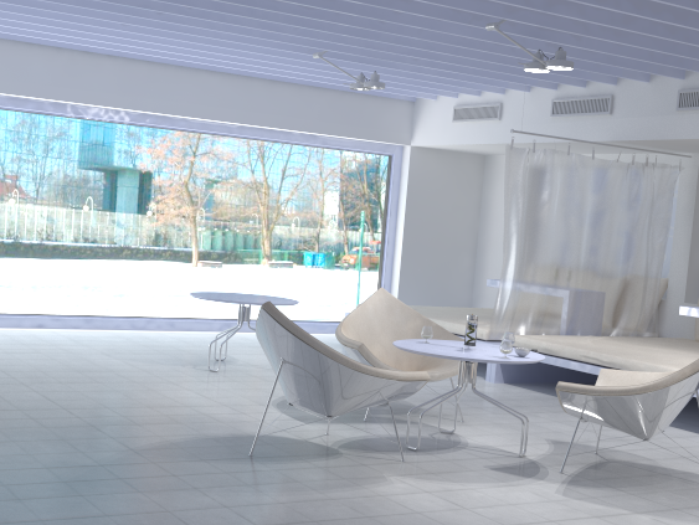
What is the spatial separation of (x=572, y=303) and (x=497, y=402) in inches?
129

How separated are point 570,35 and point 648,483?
10.6 feet

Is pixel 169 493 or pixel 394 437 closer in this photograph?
pixel 169 493

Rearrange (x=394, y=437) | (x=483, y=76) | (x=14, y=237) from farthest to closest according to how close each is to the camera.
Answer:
(x=14, y=237), (x=483, y=76), (x=394, y=437)

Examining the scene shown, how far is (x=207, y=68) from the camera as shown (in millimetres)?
10201

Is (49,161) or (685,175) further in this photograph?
(49,161)

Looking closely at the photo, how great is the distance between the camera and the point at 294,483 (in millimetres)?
4845

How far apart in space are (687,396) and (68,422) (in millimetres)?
3166

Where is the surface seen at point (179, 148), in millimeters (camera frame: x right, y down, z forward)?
(-1861, -1246, 12044)

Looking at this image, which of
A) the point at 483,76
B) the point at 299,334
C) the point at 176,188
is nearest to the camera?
the point at 299,334

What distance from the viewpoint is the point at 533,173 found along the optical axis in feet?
28.8

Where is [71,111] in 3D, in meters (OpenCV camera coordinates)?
(-2.46, -1.34, 9.71)

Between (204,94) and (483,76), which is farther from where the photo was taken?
(204,94)

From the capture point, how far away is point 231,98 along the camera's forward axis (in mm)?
10383

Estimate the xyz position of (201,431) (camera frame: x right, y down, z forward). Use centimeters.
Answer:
(-79, 90, 581)

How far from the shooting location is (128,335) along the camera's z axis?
9.71m

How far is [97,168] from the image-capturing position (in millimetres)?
11564

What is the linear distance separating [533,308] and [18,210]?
5442 mm

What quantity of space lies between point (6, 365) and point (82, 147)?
175 inches

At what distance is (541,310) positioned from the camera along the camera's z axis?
8905 millimetres

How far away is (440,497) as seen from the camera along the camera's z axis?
483cm

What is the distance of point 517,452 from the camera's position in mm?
5972

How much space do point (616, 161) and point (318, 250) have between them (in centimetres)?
470
